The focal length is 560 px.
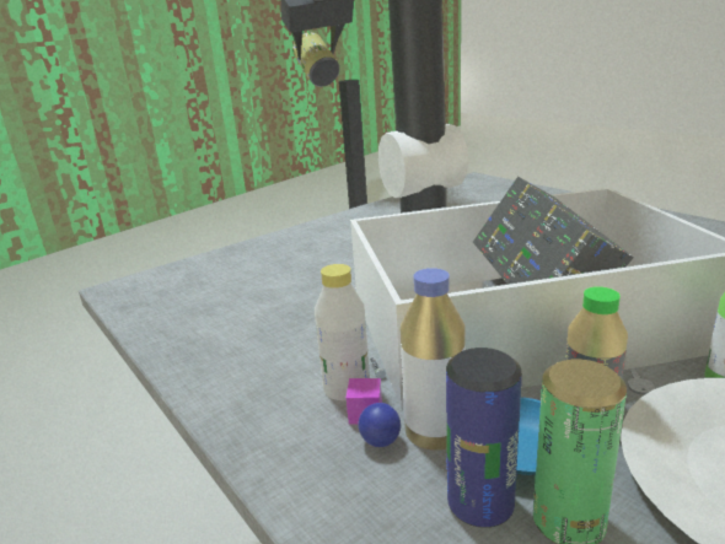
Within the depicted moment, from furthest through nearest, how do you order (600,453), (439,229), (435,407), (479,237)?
(439,229)
(479,237)
(435,407)
(600,453)

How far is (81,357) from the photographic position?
201.4cm

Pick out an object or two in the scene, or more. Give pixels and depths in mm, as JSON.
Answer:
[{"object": "bottle", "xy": [340, 332], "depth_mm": 558}, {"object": "can", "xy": [317, 60], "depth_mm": 1211}, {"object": "ball", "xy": [379, 425], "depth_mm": 503}, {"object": "box", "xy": [543, 238], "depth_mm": 621}]

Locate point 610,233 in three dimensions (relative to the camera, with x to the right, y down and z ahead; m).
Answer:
(0.359, -0.055, 0.815)

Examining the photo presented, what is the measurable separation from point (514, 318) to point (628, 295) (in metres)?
0.123

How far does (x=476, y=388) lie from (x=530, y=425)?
0.596 ft

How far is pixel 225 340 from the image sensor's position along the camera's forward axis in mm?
724

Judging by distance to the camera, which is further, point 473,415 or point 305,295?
point 305,295

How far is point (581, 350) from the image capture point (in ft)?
1.665

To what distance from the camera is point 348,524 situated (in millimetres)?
445

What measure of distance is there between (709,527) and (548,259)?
0.282m

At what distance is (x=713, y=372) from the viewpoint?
57.2 centimetres

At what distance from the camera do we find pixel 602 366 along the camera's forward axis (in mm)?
389

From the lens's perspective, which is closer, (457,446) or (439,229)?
(457,446)

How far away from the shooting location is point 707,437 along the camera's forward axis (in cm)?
50.1

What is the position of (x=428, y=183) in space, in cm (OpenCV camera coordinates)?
(10.1, -13.5, 85.8)

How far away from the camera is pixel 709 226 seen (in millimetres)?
970

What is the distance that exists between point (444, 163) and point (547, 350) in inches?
14.56
